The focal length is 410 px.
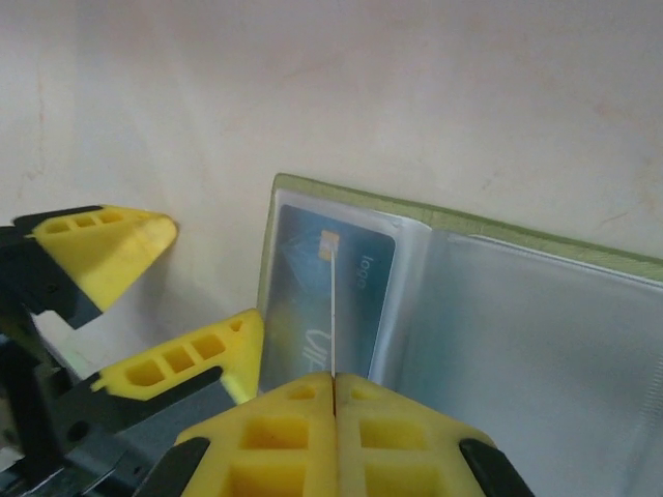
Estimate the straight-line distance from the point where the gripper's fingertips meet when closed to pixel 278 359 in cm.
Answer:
8.6

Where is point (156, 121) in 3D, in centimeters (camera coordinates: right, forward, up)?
(-9.6, 22.5, 7.1)

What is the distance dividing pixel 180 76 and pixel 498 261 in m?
0.18

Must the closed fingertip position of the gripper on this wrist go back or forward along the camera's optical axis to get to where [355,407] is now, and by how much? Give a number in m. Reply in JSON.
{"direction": "back", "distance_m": 0.019}

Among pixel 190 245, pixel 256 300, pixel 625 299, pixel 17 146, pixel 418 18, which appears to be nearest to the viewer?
pixel 625 299

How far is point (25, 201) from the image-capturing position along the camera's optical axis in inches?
14.10

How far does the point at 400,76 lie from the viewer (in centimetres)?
13.8

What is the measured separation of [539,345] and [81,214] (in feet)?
0.69

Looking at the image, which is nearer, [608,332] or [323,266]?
[608,332]

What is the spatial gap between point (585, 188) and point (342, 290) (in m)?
0.08

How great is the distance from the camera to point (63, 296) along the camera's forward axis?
0.659 feet

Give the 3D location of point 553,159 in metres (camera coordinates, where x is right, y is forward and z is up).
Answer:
(0.063, 0.113, 0.025)

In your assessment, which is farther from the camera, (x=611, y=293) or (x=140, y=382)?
(x=140, y=382)

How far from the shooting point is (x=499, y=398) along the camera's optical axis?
0.409 ft

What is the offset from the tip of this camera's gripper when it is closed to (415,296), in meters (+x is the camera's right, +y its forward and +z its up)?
(0.027, 0.041, 0.018)

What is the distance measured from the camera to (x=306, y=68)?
16.1cm

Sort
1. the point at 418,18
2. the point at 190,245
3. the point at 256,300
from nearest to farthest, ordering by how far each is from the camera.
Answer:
the point at 418,18 < the point at 256,300 < the point at 190,245

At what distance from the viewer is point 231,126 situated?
0.19 m

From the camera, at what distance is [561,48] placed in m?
0.11

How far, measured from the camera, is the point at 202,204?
0.21 metres

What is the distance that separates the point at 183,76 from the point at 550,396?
211 millimetres

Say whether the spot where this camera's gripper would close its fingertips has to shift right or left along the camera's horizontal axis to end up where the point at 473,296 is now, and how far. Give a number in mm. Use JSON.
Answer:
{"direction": "right", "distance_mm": 44}

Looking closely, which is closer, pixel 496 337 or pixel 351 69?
pixel 496 337

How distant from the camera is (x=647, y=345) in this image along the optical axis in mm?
103

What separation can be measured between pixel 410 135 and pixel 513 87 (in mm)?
34

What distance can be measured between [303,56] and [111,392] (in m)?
0.14

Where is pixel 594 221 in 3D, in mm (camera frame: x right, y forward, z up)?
(72, 109, 7)
